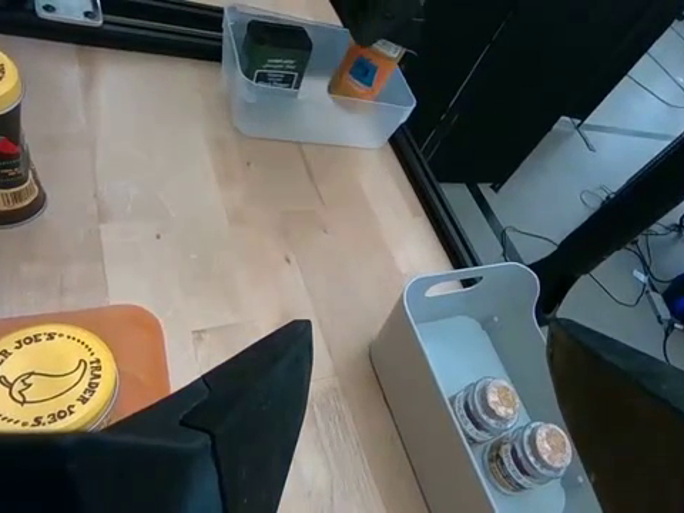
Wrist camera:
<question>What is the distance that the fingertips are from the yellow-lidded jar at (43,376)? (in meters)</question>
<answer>0.160 m</answer>
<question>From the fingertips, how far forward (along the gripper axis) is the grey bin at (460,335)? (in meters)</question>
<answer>0.270 m</answer>
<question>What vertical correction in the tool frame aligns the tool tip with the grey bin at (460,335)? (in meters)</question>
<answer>0.155 m down</answer>
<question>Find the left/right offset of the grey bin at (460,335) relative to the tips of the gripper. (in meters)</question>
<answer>0.055 m right</answer>
